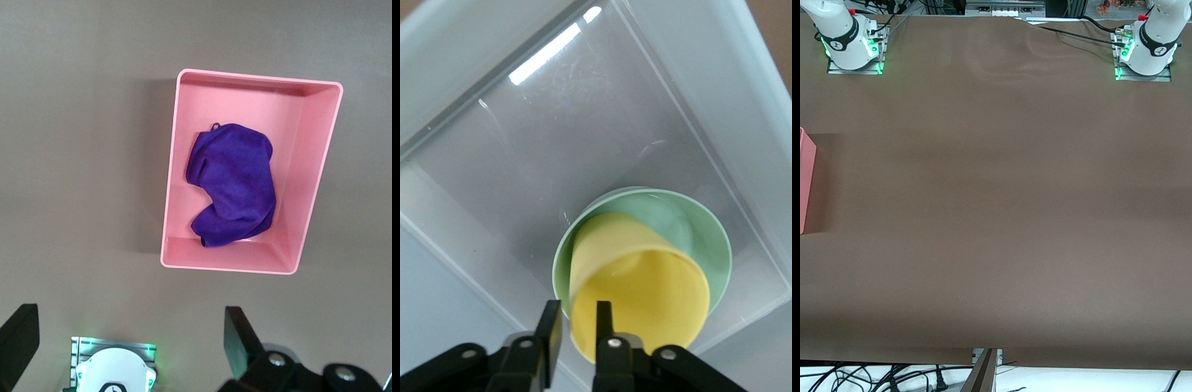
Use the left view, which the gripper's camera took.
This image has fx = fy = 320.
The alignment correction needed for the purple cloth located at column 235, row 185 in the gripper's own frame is 15.9cm right and 3.4cm up.
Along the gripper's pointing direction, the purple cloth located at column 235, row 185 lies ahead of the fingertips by 41.6cm.
